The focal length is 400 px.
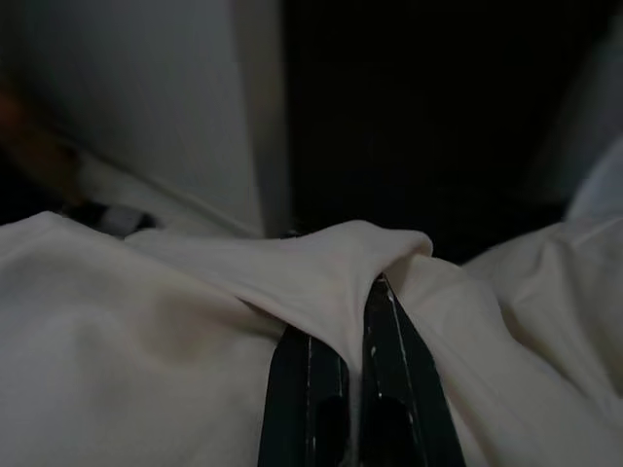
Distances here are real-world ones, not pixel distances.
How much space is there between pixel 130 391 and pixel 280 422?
3.7 cm

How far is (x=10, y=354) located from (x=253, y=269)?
5.3cm

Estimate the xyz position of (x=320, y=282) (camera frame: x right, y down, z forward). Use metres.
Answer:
(0.001, 0.011, 0.088)

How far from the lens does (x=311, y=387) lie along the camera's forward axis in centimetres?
6.8

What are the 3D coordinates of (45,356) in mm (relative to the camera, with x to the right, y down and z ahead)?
(-56, 25, 82)

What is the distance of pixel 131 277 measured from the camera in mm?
92

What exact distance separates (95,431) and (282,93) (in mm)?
896

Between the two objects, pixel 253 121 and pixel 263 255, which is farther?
pixel 253 121

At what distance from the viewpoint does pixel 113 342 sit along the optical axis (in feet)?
0.28

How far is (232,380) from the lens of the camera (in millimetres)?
85

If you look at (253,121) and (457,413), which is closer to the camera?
(457,413)

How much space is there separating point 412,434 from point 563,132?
0.99 meters

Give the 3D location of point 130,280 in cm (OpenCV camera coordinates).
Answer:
(-4.3, 1.1, 9.2)

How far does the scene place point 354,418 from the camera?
0.233 ft

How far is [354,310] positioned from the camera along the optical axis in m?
0.08

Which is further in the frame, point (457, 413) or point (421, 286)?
point (421, 286)

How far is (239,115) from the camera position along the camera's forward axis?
89.0cm

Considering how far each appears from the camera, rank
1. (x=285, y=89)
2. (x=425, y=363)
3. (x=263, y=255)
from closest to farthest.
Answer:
(x=425, y=363), (x=263, y=255), (x=285, y=89)

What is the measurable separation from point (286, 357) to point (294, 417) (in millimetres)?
11

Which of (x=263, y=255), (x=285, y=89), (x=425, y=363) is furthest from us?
(x=285, y=89)

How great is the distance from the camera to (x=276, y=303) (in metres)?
0.08

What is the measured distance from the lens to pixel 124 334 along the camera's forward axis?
0.09m

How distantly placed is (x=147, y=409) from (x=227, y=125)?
943mm
